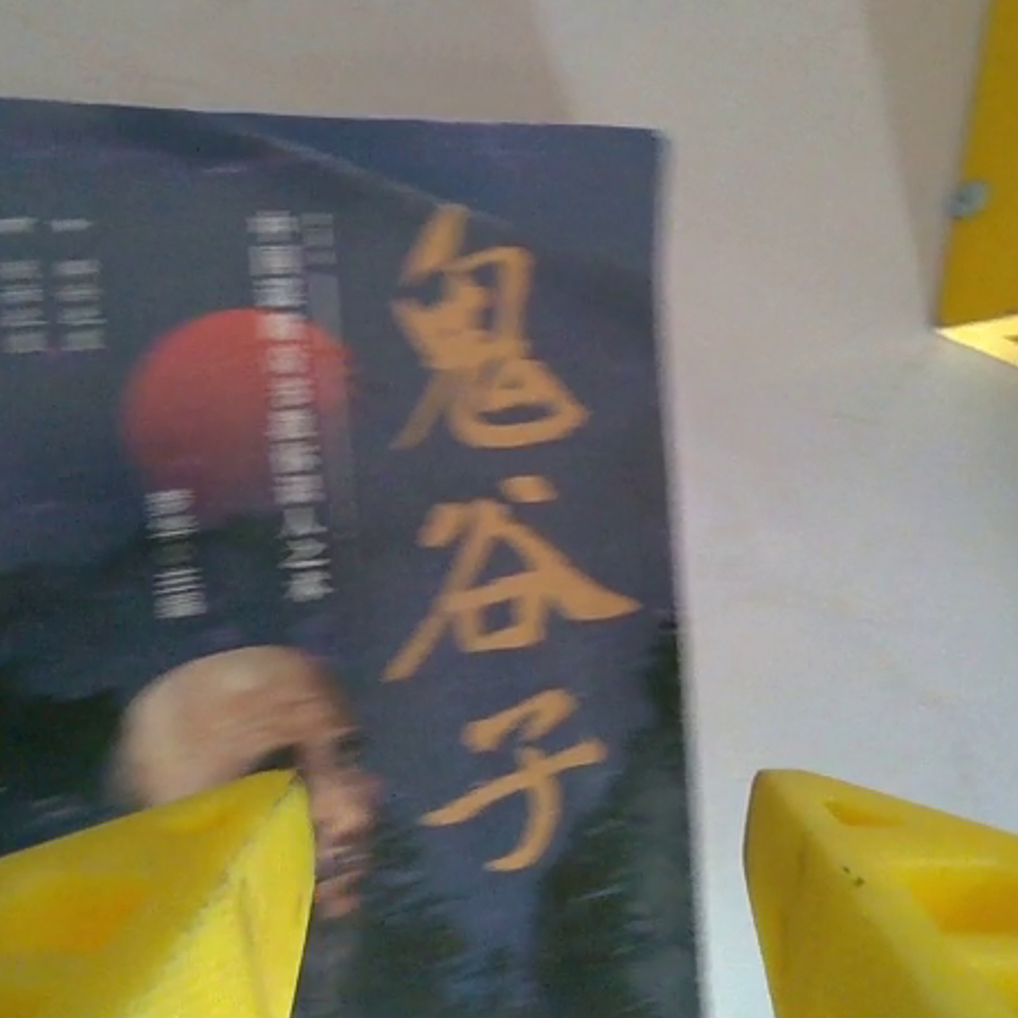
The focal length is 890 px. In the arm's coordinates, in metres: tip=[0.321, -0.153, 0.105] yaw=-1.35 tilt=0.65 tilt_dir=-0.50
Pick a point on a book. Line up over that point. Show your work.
Book: at (234, 435)
Going straight down, the gripper lands at: (346, 692)
Offset right in the image ≈ -0.020 m
Offset up in the image ≈ 0.045 m
Image right, in the arm's axes = (cos(yaw), sin(yaw)) = (cos(-1.35), sin(-1.35)) = (0.219, -0.976)
Image up, in the arm's axes = (-sin(yaw), cos(yaw)) = (0.976, 0.219)
Move = offset right × image right + offset up × image up = -0.020 × (0.219, -0.976) + 0.045 × (0.976, 0.219) = (0.040, 0.029) m
New position = tip + move = (0.321, -0.153) + (0.040, 0.029) = (0.361, -0.124) m
Distance to move = √(0.040² + 0.029²) = 0.049 m
Lined up already (within 0.02 m)? 0.049 ≥ 0.02, so no
